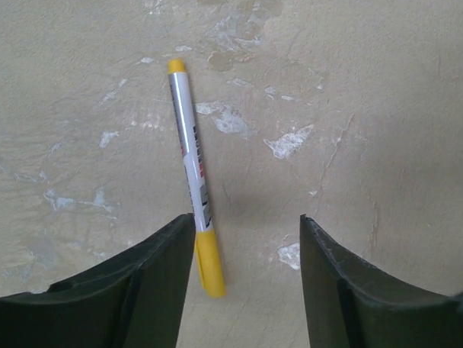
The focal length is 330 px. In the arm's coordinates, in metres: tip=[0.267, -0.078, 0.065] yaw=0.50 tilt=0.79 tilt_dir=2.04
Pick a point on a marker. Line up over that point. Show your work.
Marker: at (206, 252)
Going straight down, the gripper lands at: (245, 204)
Error right in the image ≈ -0.022 m
Error up in the image ≈ -0.028 m
Image right, in the arm's axes = (cos(yaw), sin(yaw)) = (cos(0.50), sin(0.50)) = (0.878, 0.479)
Image up, in the arm's axes = (-sin(yaw), cos(yaw)) = (-0.479, 0.878)
Move = error right * image right + error up * image up = -0.022 * (0.878, 0.479) + (-0.028) * (-0.479, 0.878) = (-0.006, -0.035) m
Goal = tip + move = (0.267, -0.078) + (-0.006, -0.035) = (0.261, -0.113) m
Distance to move = sqrt((-0.006)^2 + (-0.035)^2) = 0.036 m
Lined up before moving (within 0.02 m)? 0.036 >= 0.02, so no
